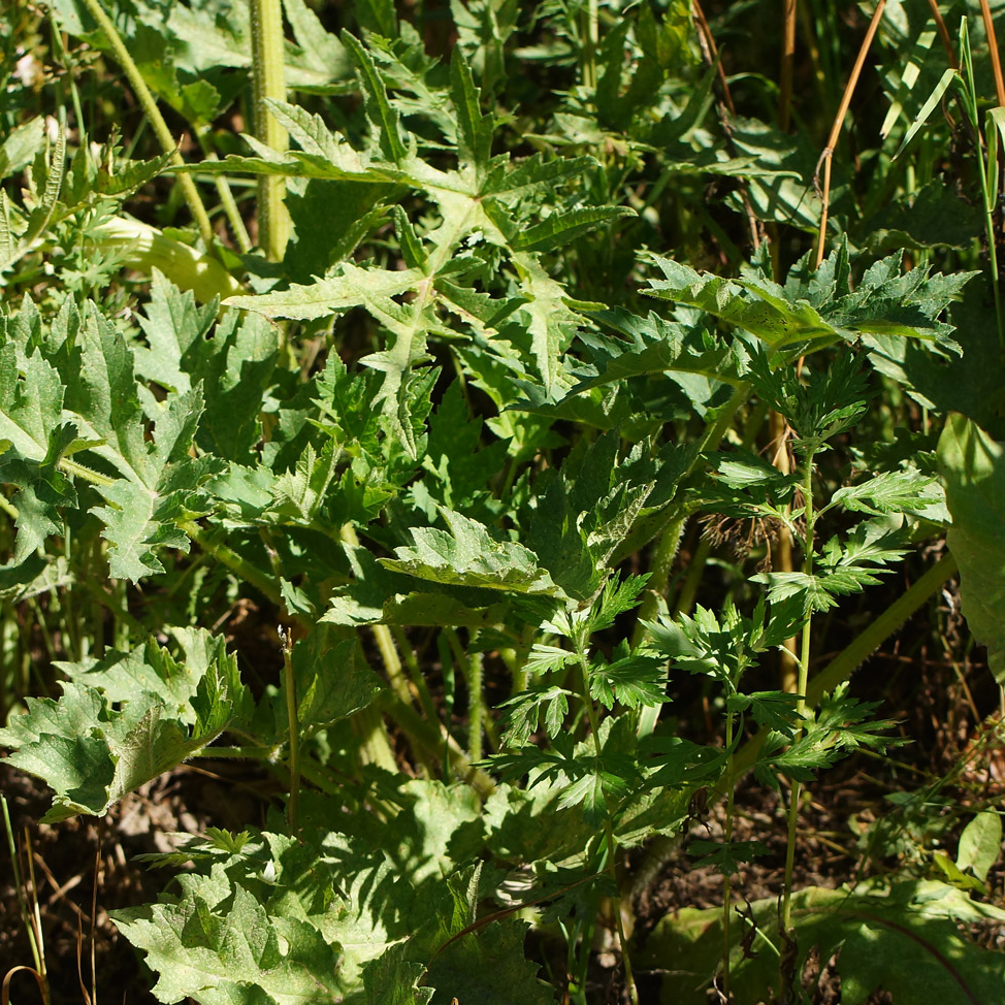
Question: The large lobed green leaf at pixel (332, 959) and the pale green vertical stalk at pixel (796, 785): distance?
Answer: The distance is about 27.9 centimeters.

